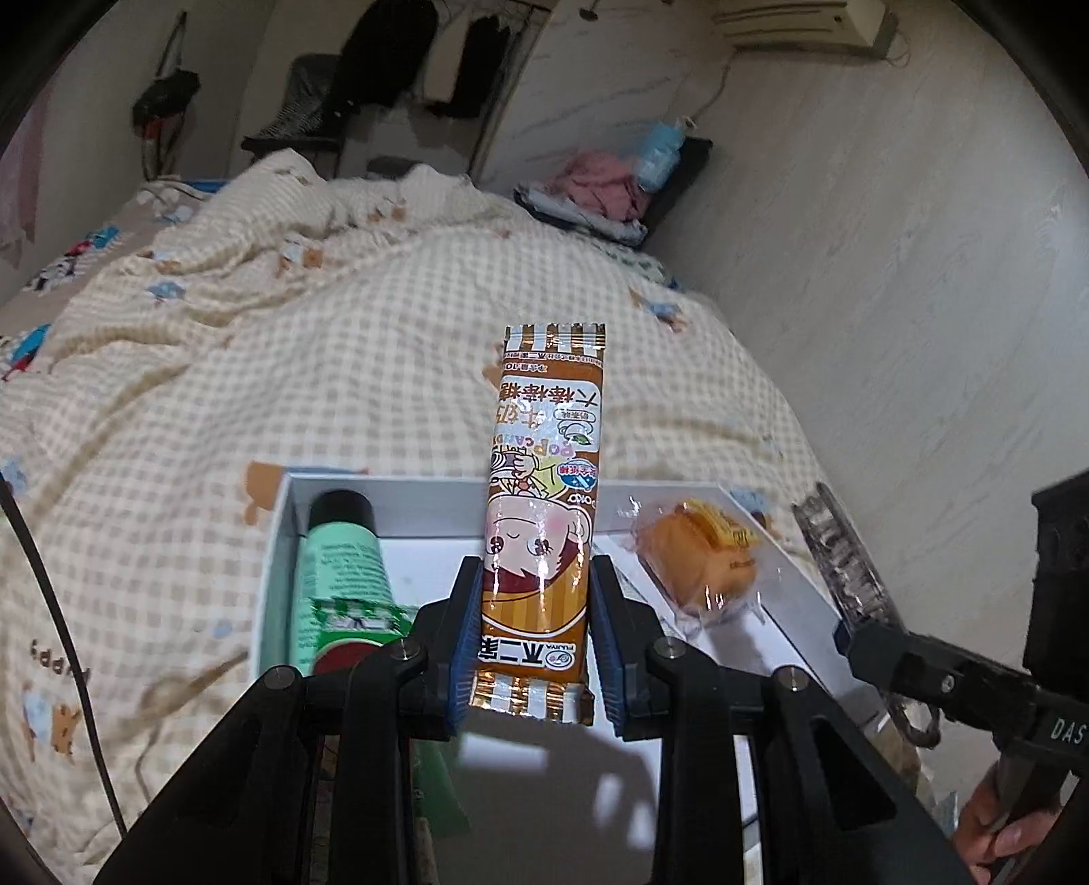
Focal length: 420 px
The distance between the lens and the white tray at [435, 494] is 19.6cm.
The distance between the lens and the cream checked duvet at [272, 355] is 25.3cm.
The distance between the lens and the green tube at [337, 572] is 14.1cm.
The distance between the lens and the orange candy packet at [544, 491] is 12.2cm.
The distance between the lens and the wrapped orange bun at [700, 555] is 20.6cm.
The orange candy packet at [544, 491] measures 3.1cm across.
